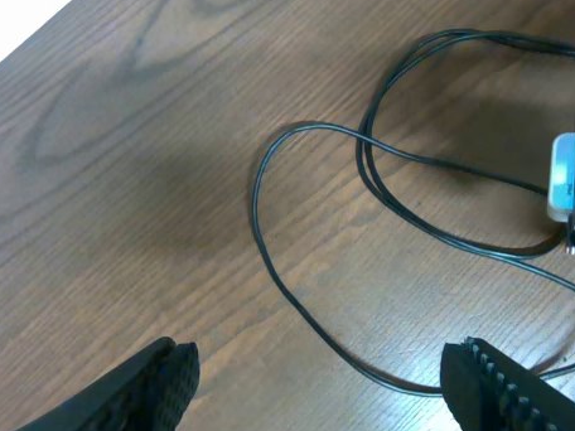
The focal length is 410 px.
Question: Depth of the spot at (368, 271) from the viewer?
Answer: 30.8 cm

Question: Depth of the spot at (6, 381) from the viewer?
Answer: 33.2 cm

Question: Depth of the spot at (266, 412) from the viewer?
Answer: 29.8 cm

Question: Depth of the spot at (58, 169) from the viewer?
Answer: 36.5 cm

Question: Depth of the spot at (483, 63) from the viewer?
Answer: 32.9 cm

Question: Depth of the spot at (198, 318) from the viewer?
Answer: 32.0 cm

